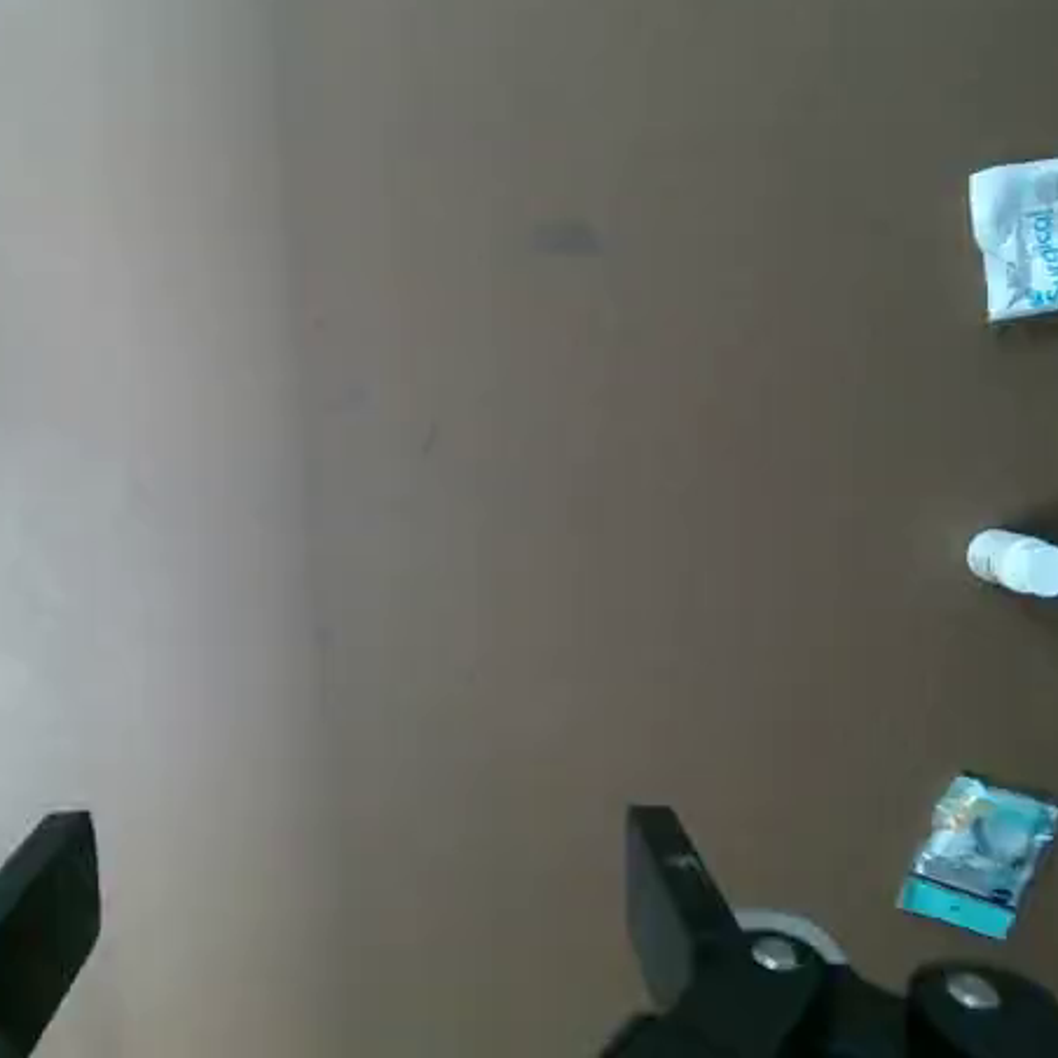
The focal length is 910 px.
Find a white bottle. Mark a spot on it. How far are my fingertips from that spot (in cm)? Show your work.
Where the fingertips would meet: pixel (370, 817), depth ≈ 15.6 cm
White bottle: pixel (1021, 562), depth ≈ 52.4 cm
Forward = object depth − fingertip depth = 52.4 − 15.6 = 36.8 cm
Right of the fingertips ≈ 35.9 cm
Down from the fingertips ≈ -1.8 cm
Total distance = √(forward² + right² + down²) = √(36.8² + 35.9² + (-1.8)²) = 51.4 cm
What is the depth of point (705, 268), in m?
0.554
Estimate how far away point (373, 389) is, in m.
0.571
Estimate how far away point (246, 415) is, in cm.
57.6
